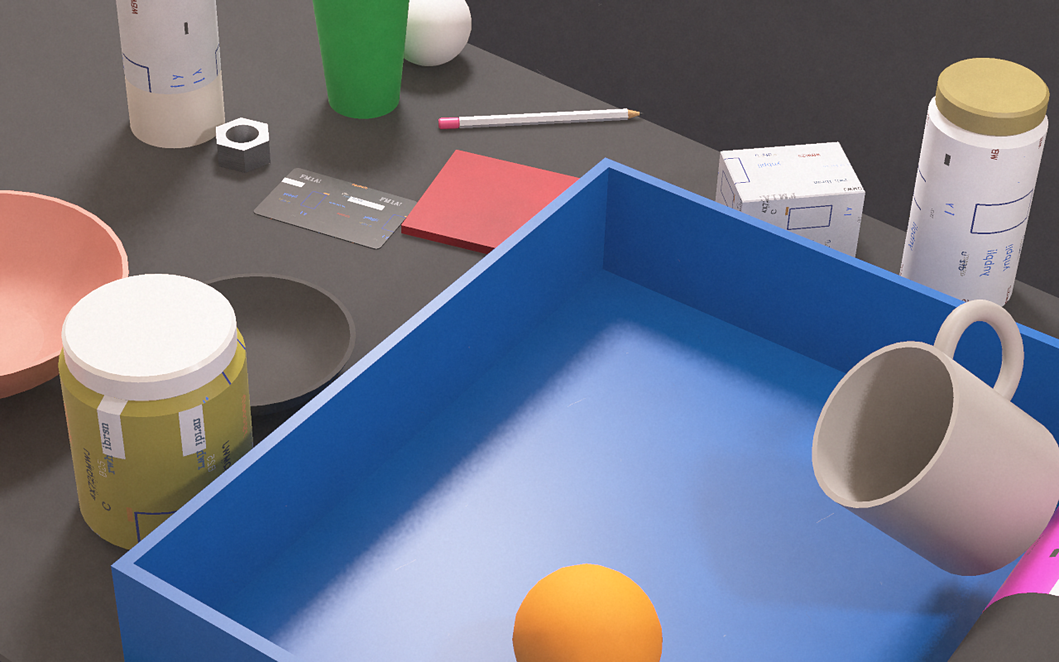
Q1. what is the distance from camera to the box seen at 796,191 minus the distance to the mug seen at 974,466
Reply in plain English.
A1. The distance from the camera to the box seen at 796,191 exceeds that to the mug seen at 974,466 by 0.27 metres.

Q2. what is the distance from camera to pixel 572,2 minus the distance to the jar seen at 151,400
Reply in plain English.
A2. The distance from the camera to pixel 572,2 exceeds that to the jar seen at 151,400 by 0.65 metres.

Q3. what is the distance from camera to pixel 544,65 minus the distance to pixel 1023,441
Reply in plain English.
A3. The distance from the camera to pixel 544,65 exceeds that to pixel 1023,441 by 0.72 metres.

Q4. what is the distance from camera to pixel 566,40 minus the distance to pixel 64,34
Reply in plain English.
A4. The distance from the camera to pixel 566,40 exceeds that to pixel 64,34 by 0.23 metres.

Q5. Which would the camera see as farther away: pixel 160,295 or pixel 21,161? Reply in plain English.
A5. Between pixel 160,295 and pixel 21,161, the object deeper in the scene is pixel 21,161.

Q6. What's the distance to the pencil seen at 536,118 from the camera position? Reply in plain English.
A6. The camera sees the pencil seen at 536,118 at a depth of 1.33 metres.

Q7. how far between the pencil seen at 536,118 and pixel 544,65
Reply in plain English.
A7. The straight-line distance between the pencil seen at 536,118 and pixel 544,65 is 0.34 metres.

